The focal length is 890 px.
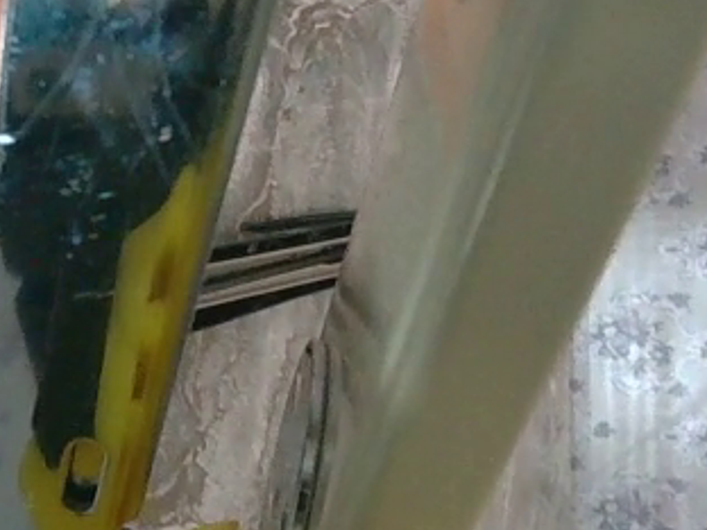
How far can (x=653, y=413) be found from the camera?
56.7 cm

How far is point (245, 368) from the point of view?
311 millimetres

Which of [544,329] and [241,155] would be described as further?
[241,155]

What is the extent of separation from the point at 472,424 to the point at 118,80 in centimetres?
3.2

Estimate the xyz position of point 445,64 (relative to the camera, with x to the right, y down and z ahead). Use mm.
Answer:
(5, -12, 52)

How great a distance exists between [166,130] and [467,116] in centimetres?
2.4

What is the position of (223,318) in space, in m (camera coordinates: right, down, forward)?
(-0.039, 0.016, 0.264)

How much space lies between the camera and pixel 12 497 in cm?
7.3

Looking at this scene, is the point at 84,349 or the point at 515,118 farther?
the point at 84,349

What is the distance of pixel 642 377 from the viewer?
56.9cm

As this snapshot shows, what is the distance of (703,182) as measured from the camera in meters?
0.536

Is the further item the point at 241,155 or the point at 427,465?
the point at 241,155

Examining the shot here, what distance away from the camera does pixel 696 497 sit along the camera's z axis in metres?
0.559

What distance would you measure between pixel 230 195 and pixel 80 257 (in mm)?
240

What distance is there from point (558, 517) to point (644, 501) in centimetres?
5.8

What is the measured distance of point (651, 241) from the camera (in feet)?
1.824

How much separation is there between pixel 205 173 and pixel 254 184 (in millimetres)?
252

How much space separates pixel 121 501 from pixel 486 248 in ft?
0.144

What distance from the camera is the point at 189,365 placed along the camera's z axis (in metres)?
0.287

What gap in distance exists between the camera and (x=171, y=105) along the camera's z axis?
0.197 feet

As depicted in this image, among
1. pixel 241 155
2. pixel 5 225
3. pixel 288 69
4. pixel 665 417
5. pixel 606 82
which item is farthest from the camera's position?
pixel 665 417

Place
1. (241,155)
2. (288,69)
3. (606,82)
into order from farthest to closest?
(288,69), (241,155), (606,82)

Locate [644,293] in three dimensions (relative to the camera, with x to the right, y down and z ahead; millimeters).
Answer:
(179, 17, 562)
